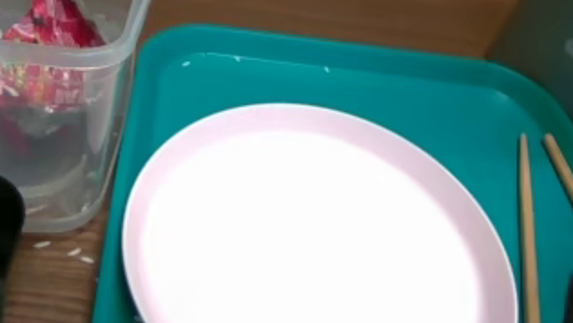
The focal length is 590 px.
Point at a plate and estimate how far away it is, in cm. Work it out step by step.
Pixel: (318, 273)
Opposite edges: (124, 252), (505, 252)
Size in the image = 505 - 124 = 381 px
True size ≈ 18.4 cm
Depth = focal length × true size / size in the image = 590 × 18.4 / 381 = 28.5 cm
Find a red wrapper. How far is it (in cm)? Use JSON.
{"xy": [33, 86], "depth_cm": 22.6}
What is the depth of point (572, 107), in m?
0.424
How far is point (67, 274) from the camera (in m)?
0.260
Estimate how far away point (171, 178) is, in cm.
29.4
